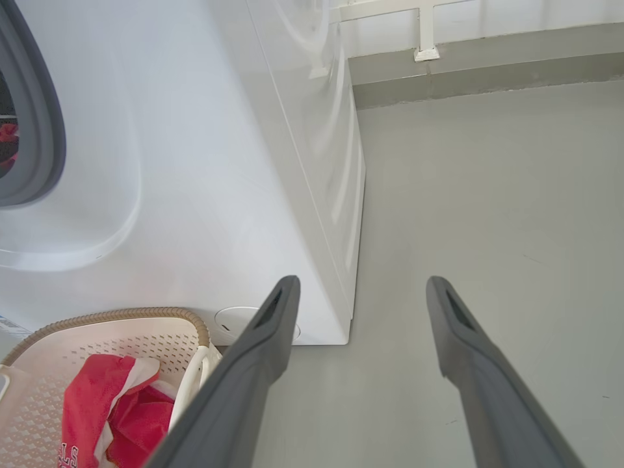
* **sensor-to-surface at (230, 177) distance:** 25.4 cm.
* **viewer distance to the white front-loading washing machine at pixel (209, 169):** 25.2 cm.
* **smooth grey floor (x, y):** (555, 227)
* **depth to the surface at (220, 237):** 30.7 cm.
